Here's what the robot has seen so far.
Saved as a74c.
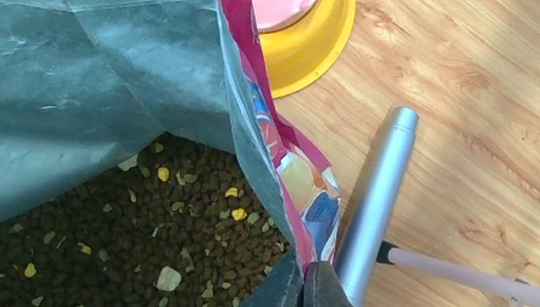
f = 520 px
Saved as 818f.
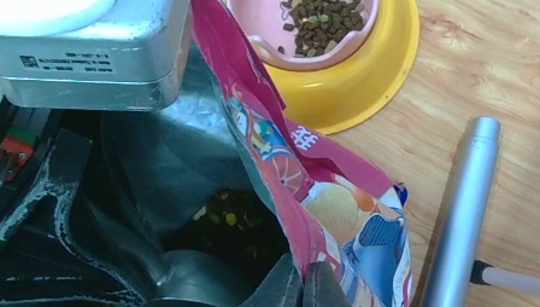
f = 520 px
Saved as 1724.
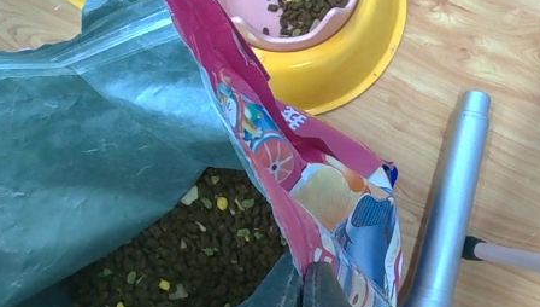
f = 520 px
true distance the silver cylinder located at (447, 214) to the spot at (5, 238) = 305 mm
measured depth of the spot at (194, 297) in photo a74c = 332 mm
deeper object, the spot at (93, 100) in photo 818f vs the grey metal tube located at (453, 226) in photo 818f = the grey metal tube located at (453, 226) in photo 818f
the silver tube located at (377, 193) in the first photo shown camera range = 441 mm
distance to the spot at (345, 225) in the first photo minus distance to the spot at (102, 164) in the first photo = 175 mm
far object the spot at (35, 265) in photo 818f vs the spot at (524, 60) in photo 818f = the spot at (524, 60) in photo 818f
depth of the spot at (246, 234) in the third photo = 357 mm
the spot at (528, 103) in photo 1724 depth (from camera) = 443 mm
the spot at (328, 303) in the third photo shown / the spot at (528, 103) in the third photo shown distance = 410 mm
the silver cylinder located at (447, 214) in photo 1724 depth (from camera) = 401 mm
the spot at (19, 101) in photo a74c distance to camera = 226 mm
